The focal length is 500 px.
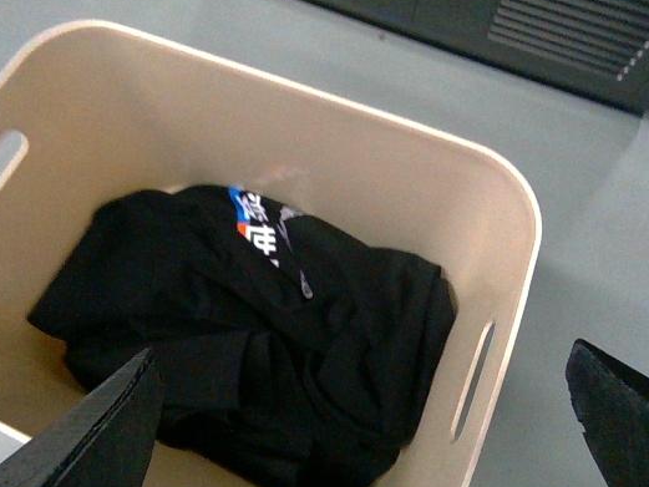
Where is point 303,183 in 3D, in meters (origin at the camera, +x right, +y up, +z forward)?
(-0.018, 0.049, 0.408)

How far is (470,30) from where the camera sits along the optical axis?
1.820ft

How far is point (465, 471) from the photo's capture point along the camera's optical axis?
0.750ft

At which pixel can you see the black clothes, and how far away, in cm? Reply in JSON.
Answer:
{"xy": [249, 353], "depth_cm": 38.9}

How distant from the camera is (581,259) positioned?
517 mm

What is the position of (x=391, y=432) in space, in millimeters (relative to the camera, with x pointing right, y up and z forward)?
(48, -136, 356)

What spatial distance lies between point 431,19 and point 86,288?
462 millimetres

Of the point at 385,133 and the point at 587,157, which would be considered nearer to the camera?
the point at 385,133

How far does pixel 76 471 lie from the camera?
2.74 inches

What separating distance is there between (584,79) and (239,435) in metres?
0.51

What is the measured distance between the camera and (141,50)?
334 mm

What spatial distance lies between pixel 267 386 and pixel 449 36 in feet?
1.44

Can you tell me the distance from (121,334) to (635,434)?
40.6 centimetres

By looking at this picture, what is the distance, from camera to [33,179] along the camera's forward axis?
0.38 m

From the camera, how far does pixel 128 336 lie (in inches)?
16.35

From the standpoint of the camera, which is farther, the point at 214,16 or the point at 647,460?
the point at 214,16

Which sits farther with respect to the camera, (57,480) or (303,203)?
(303,203)

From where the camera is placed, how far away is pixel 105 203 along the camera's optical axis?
0.46 meters
